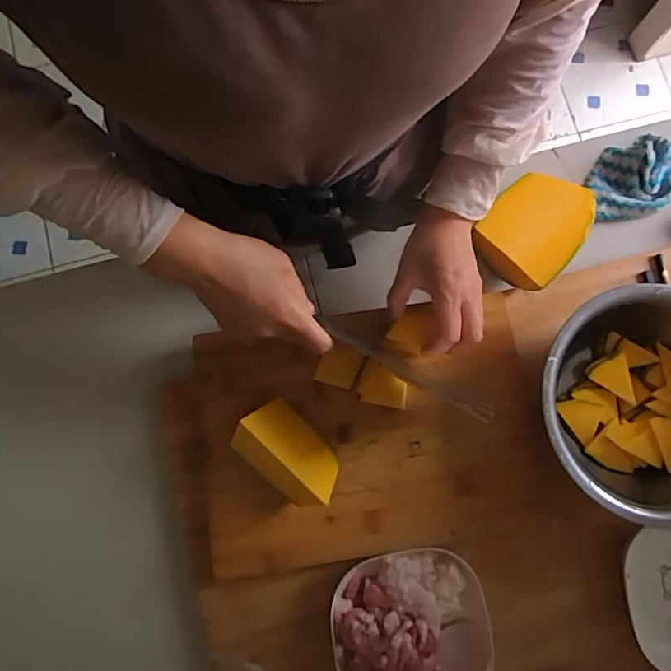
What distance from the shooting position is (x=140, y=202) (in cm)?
35.6

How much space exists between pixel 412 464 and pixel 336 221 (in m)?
0.251

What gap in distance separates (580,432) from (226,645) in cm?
40.4

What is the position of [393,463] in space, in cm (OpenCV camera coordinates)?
(6.0, 12.4, 51.5)

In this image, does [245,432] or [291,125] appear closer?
[291,125]

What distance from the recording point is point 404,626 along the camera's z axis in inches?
18.87

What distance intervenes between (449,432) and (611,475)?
6.54 inches

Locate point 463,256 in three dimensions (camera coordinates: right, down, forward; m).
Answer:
(0.118, -0.074, 0.452)

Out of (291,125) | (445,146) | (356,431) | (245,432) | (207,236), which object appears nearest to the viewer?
(291,125)

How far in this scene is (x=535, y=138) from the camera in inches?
16.57

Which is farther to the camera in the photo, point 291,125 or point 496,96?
point 496,96

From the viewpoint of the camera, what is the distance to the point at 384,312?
494 millimetres

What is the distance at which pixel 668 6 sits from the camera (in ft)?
3.752

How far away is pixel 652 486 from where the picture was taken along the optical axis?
0.498 meters

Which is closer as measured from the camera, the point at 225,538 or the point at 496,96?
the point at 496,96

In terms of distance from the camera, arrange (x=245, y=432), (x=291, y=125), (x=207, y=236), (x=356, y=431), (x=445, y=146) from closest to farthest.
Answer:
(x=291, y=125) → (x=207, y=236) → (x=445, y=146) → (x=245, y=432) → (x=356, y=431)

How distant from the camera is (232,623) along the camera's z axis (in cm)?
52.0

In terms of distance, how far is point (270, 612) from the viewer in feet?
1.698

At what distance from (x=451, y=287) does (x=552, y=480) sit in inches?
8.96

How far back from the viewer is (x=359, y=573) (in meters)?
0.512

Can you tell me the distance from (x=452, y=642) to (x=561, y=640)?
0.105 m

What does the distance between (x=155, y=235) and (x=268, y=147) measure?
0.111 m

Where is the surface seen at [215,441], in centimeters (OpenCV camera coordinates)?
(-11.7, 10.2, 52.8)
